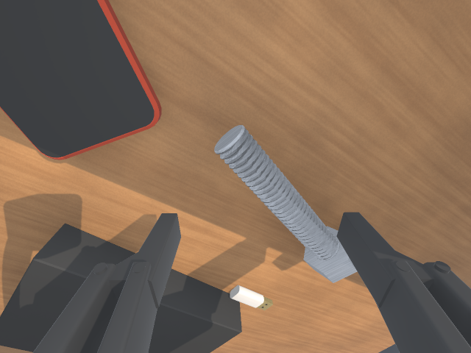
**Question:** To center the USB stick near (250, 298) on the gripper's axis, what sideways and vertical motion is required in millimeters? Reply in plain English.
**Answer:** Slide 0 mm left and 104 mm down.

